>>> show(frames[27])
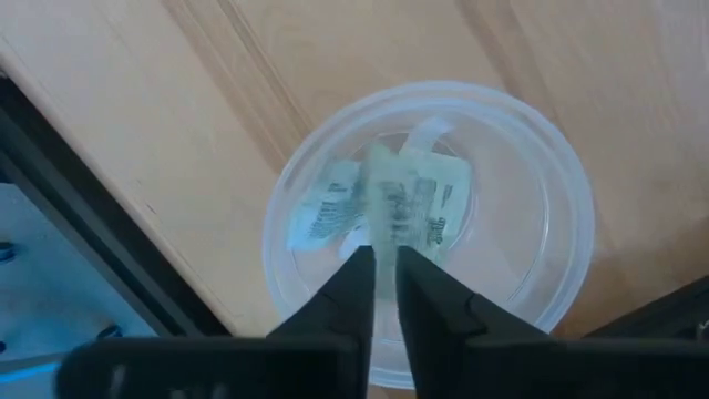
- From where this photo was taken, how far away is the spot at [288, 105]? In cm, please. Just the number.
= 14.9
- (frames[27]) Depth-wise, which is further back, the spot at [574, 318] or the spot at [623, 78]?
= spot at [574, 318]
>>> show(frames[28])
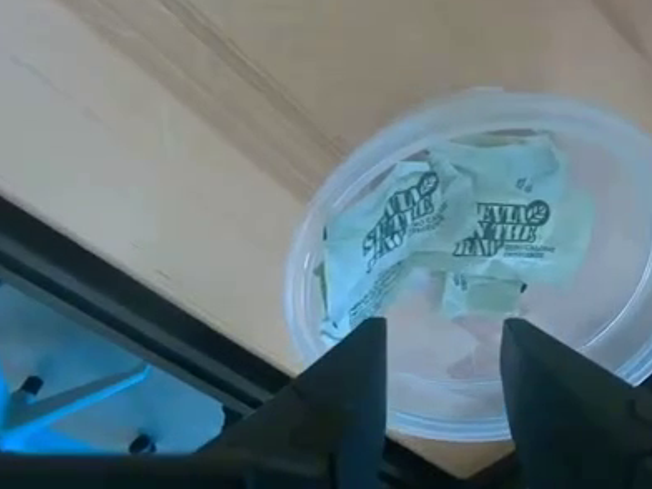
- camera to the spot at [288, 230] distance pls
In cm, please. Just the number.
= 18.6
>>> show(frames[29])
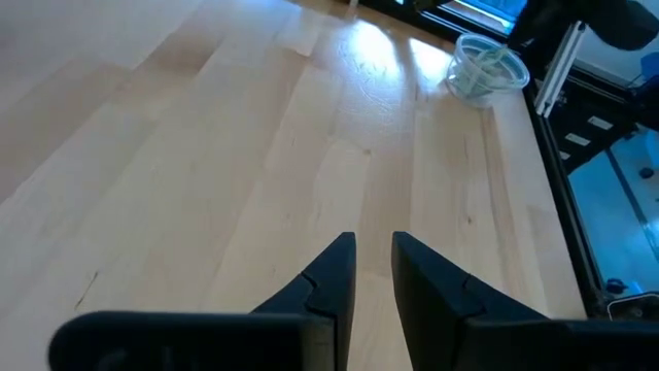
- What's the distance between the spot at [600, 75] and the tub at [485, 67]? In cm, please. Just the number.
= 29.5
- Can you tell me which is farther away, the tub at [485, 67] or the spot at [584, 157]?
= spot at [584, 157]
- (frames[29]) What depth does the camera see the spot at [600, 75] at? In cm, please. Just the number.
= 58.0
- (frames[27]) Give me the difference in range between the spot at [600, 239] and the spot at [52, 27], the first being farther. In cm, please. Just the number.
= 3.2
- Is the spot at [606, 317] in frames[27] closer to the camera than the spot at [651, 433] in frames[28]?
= no
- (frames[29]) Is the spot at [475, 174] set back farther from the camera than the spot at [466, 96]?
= no
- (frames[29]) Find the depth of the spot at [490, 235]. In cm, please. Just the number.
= 33.2
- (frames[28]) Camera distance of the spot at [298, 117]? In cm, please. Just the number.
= 16.2
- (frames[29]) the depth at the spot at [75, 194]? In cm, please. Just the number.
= 23.0
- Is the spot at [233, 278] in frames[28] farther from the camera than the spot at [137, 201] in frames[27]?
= yes
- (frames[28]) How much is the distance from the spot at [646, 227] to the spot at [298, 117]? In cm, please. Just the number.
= 11.9
